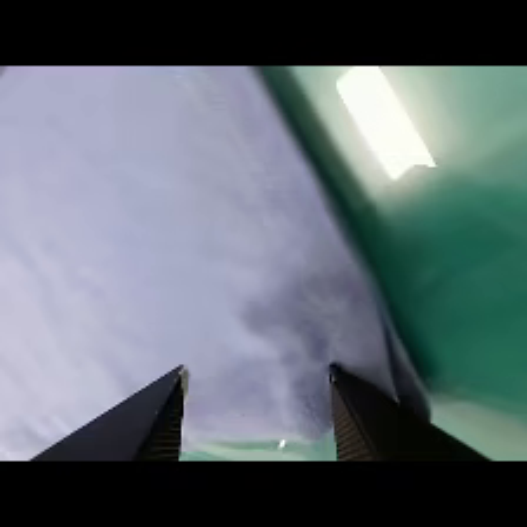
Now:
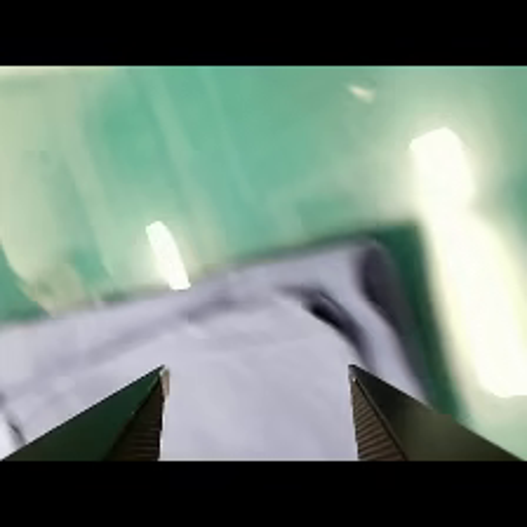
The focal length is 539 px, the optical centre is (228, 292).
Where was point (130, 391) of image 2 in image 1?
on the gripper
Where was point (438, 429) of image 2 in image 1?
on the gripper
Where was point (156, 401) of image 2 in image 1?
on the gripper
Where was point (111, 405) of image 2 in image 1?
on the gripper
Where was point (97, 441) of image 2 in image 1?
on the gripper
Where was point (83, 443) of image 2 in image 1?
on the gripper
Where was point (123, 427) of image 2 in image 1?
on the gripper
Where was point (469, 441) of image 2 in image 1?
on the gripper
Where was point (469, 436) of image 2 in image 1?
on the gripper
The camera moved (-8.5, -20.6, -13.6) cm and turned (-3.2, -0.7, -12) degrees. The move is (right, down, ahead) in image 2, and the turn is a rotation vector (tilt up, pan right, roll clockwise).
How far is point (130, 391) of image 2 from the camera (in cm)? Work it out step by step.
In image 1: it moves with the camera, so can't triangulate
Depth: about 17.3 cm
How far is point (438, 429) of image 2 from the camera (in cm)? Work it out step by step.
In image 1: it moves with the camera, so can't triangulate
Depth: about 14.0 cm
